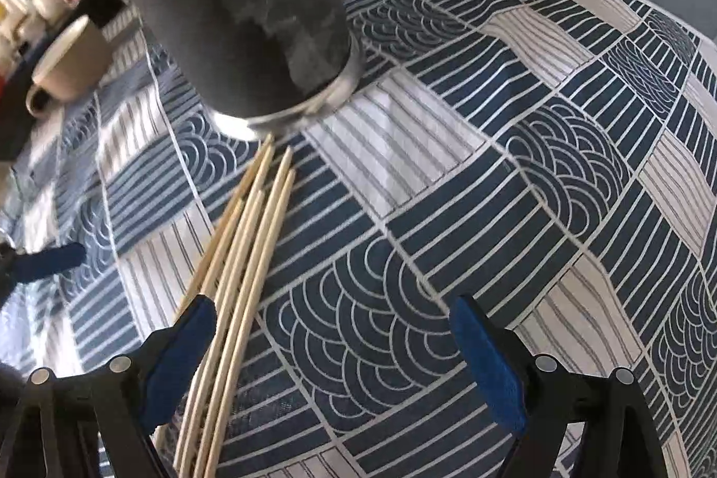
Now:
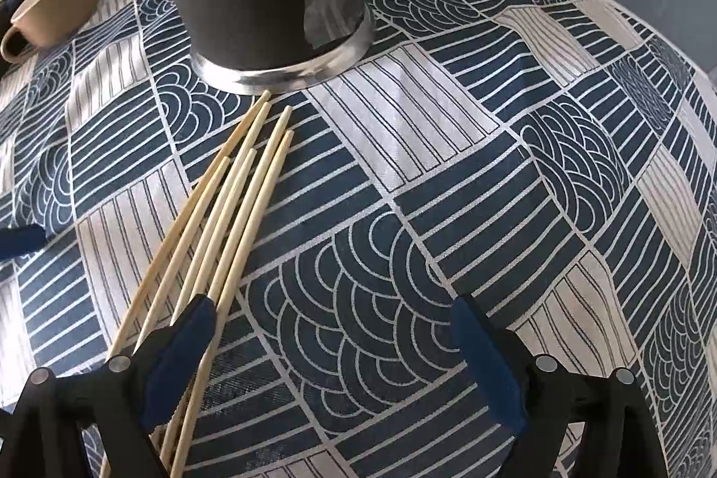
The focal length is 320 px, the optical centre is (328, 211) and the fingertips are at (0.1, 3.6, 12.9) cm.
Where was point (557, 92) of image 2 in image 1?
[547, 95]
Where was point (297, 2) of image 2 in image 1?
[281, 57]
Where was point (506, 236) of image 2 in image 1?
[495, 248]
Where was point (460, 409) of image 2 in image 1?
[457, 409]
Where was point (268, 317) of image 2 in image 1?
[283, 334]
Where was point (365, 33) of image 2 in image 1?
[356, 65]
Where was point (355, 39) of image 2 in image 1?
[347, 73]
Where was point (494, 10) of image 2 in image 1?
[480, 19]
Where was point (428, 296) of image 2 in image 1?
[419, 310]
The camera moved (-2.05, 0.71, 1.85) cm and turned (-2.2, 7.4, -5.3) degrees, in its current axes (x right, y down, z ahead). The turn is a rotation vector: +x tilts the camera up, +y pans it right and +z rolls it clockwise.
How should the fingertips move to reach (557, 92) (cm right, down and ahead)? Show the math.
In image 1: (547, 95)
Lens distortion: too large to triangulate
Estimated depth ≈ 15.2 cm
Right of the camera ≈ 14.3 cm
Down from the camera ≈ -7.5 cm
Offset = (right, down, depth) - fingertips = (14.3, -7.5, 15.2) - (0.1, 3.6, 12.9) = (14.2, -11.1, 2.3) cm
Would closing now pinch that exact spot? no
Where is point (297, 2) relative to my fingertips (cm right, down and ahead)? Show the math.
In image 1: (281, 57)
Lens distortion: large, but it has little effect on this depth
Corrected for the turn = (281, 57) rotated by (2.2, -7.4, 5.3) degrees = (252, 32)
Shift in x = 252 - 297 = -45 px
Pixels from centre = 252 - 328 = -76 px
Depth = (focal length * move right - pixels from centre * move ahead) / shift = (320 * (-2.05) - (-76) * 1.85) / (-45) = (-656 - (-140.6)) / (-45) = -515.4 / (-45) = 11.5 cm
Right of the camera ≈ -1.3 cm
Down from the camera ≈ -9.0 cm
Offset = (right, down, depth) - fingertips = (-1.3, -9.0, 11.5) - (0.1, 3.6, 12.9) = (-1.4, -12.6, -1.4) cm
Would closing now pinch that exact spot? no
